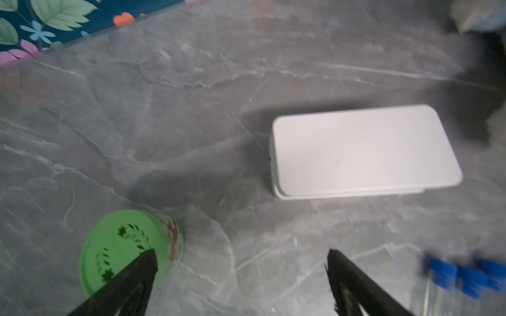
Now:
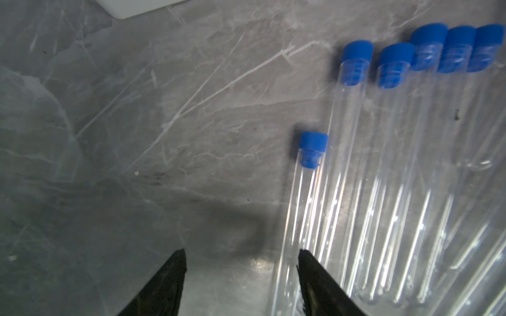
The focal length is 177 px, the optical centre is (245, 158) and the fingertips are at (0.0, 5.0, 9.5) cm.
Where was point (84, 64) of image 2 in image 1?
[251, 222]
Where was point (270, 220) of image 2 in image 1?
out of view
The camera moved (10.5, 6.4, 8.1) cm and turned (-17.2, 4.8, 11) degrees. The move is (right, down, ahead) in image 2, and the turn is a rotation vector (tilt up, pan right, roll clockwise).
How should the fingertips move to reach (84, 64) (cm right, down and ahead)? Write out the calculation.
In image 1: (251, 222)
Lens distortion: small
With the camera's turn undone = (251, 222) rotated by (17.2, -4.8, -11) degrees = (243, 166)
Parallax in x = 243 - 84 = 159 px
Pixels from centre = 243 - 245 = -2 px
Depth = (focal length * move right - pixels from centre * move ahead) / parallax = (177 * 10.5 - (-2) * 8.1) / 159 = (1858.5 - (-16.2)) / 159 = 1874.7 / 159 = 11.8 cm
Right of the camera ≈ -10.8 cm
Down from the camera ≈ -5.9 cm
Offset = (right, down, depth) - fingertips = (-10.8, -5.9, 11.8) - (0.0, 5.0, 9.5) = (-10.8, -10.9, 2.3) cm
If I closed now, would that point be between the fingertips? no
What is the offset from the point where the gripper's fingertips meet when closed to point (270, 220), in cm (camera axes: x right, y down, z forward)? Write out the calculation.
In image 1: out of view, so can't triangulate
Depth ≈ 11.9 cm
Right of the camera ≈ 1.7 cm
Down from the camera ≈ 3.9 cm
Offset = (right, down, depth) - fingertips = (1.7, 3.9, 11.9) - (0.0, 5.0, 9.5) = (1.7, -1.1, 2.4) cm
If I closed now, would that point be between the fingertips? no
